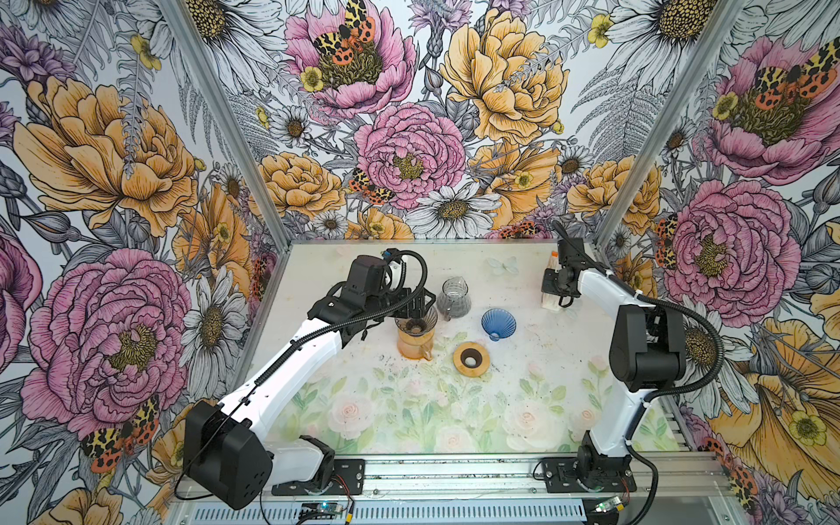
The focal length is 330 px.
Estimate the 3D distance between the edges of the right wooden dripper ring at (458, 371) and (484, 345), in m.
0.108
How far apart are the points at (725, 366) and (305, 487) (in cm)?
95.9
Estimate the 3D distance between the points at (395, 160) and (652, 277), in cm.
85.9
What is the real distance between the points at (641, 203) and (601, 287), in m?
0.572
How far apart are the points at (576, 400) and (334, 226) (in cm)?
96.3
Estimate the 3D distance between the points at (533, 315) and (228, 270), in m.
0.911
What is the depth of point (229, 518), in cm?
70.9
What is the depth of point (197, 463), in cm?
42.7
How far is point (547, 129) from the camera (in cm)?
95.7
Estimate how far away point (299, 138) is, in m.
0.976
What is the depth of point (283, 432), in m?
0.818
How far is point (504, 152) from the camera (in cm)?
101.1
